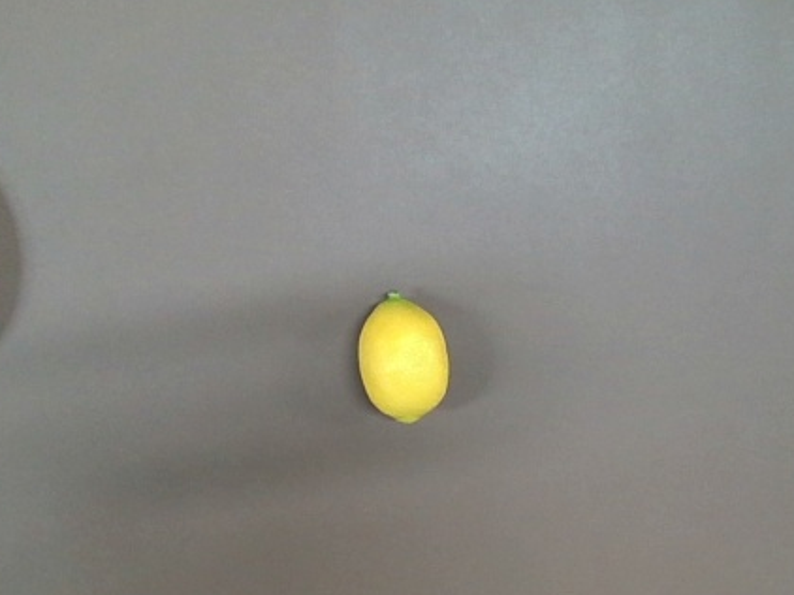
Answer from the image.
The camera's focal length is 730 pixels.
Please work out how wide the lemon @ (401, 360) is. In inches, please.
Maybe 3.1 in.
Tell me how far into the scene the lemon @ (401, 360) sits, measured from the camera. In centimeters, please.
Depth: 49.6 cm.
